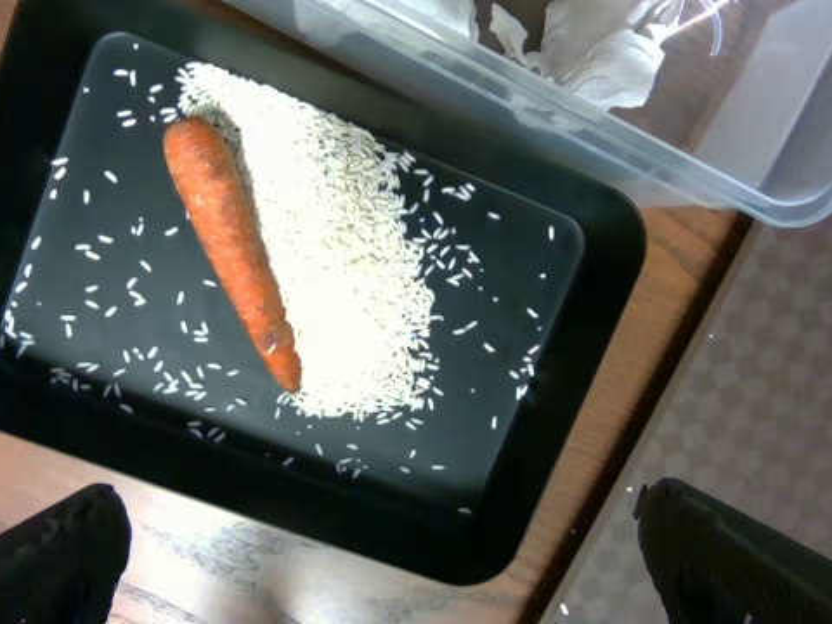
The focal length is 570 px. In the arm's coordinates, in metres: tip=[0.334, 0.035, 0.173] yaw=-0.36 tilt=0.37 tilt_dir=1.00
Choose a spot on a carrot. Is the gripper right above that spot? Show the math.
Carrot: at (198, 155)
Going straight down, the gripper lands at: (346, 349)
Error right in the picture ~ -0.063 m
Error up in the picture ~ 0.086 m
Picture right, in the arm's axes = (cos(yaw), sin(yaw)) = (cos(-0.36), sin(-0.36)) = (0.936, -0.352)
Picture up, in the arm's axes = (-sin(yaw), cos(yaw)) = (0.352, 0.936)
Move = error right * picture right + error up * picture up = -0.063 * (0.936, -0.352) + 0.086 * (0.352, 0.936) = (-0.029, 0.103) m
Target = tip + move = (0.334, 0.035) + (-0.029, 0.103) = (0.305, 0.138) m
Distance to move = sqrt((-0.029)**2 + 0.103**2) = 0.107 m
Lined up (within 0.02 m)? 0.107 >= 0.02, so no
